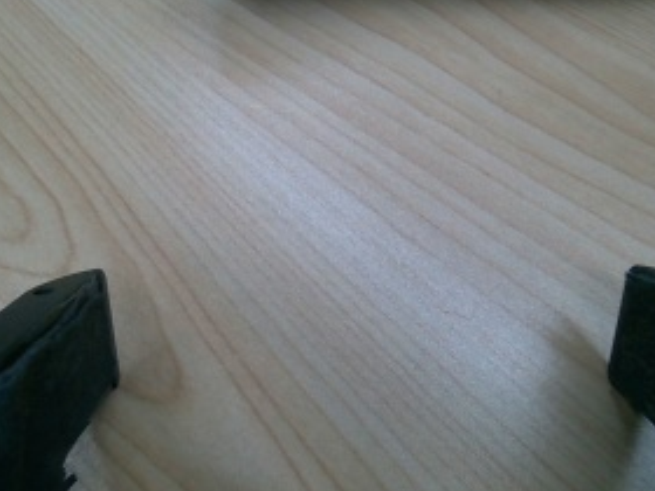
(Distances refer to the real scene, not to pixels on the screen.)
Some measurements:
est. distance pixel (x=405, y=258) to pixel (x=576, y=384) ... 4.0 cm.
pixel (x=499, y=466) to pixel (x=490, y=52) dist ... 10.2 cm.
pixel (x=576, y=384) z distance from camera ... 9.6 cm.
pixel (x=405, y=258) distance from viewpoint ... 10.7 cm.
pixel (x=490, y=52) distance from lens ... 13.6 cm.
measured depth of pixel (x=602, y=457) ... 9.0 cm.
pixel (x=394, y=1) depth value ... 14.4 cm.
